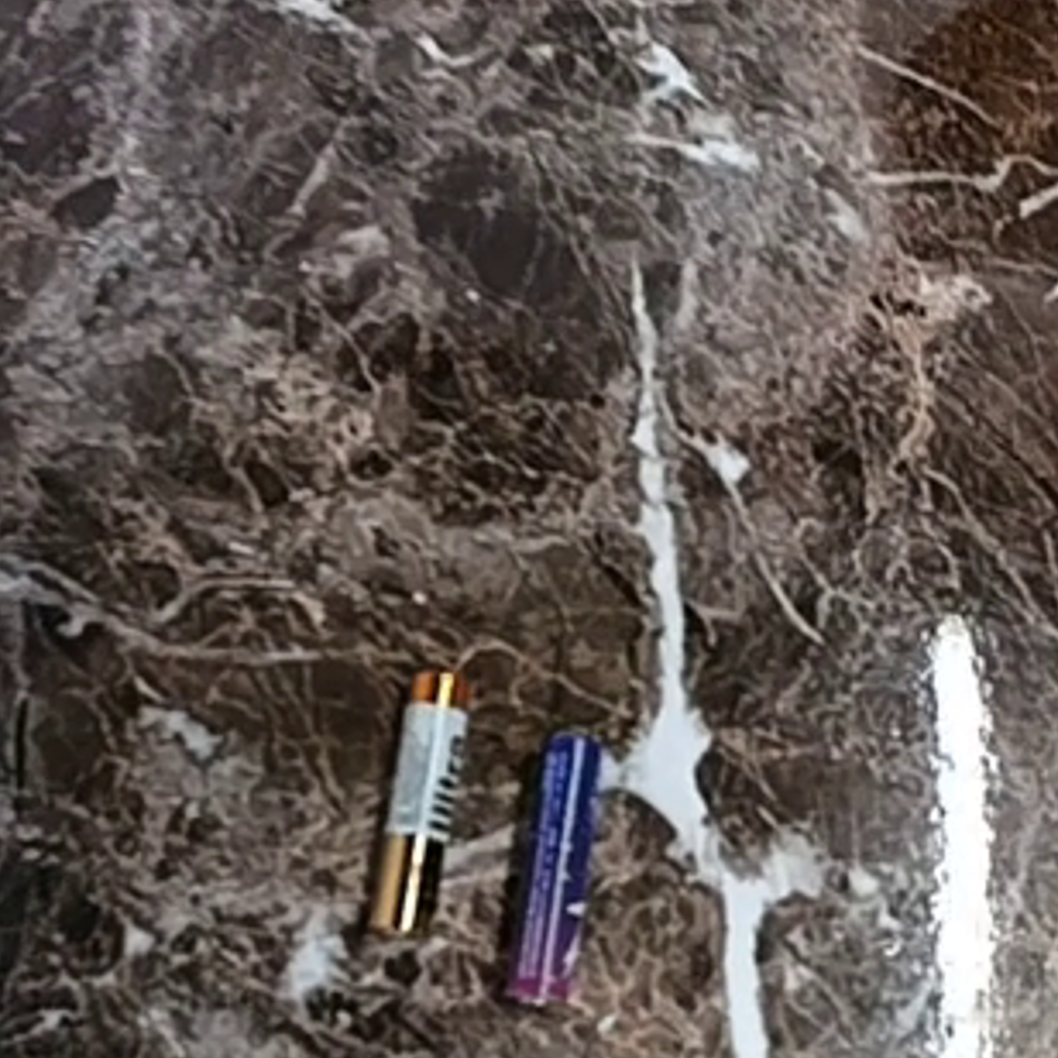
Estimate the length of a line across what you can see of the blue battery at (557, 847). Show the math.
Actual size ≈ 4.3 cm
Endpoints: (534, 1004), (575, 733)
Size in pixels = sqrt((575 - 534)^2 + (1004 - 733)^2) = 274 px
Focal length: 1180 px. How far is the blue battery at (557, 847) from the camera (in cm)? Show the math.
Depth = focal length * actual size / size in pixels = 1180 * 4.3 / 274 = 18.5 cm
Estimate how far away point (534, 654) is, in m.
0.20
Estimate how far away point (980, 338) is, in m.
0.21
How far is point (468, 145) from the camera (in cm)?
23.6
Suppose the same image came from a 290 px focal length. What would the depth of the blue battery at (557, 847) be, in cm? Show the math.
Depth = focal length * actual size / size in pixels = 290 * 4.3 / 274 = 4.6 cm
